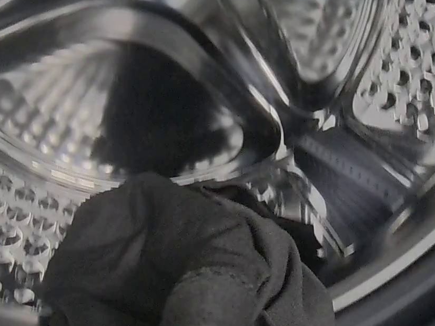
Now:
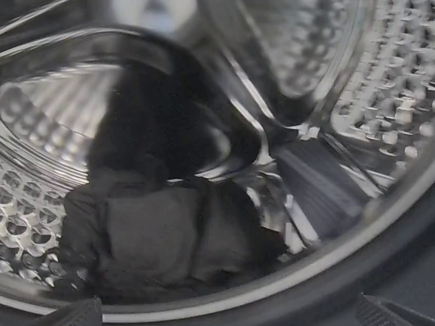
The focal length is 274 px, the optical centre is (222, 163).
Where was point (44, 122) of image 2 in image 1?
[38, 119]
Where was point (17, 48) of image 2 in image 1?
[2, 31]
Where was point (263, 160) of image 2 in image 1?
[282, 152]
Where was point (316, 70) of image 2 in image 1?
[332, 51]
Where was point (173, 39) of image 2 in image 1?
[178, 16]
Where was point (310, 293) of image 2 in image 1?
[360, 316]
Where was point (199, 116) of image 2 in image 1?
[208, 105]
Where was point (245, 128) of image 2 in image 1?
[261, 116]
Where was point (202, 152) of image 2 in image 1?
[212, 145]
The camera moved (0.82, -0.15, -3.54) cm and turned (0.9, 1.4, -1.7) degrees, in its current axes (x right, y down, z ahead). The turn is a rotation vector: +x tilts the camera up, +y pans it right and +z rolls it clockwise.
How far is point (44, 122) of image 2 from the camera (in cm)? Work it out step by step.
Match in image 1: (38, 119)
Lens distortion: too large to triangulate
Depth ≈ 28.3 cm
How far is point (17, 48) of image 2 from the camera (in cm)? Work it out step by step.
Match in image 1: (2, 31)
Lens distortion: too large to triangulate
Depth ≈ 21.9 cm
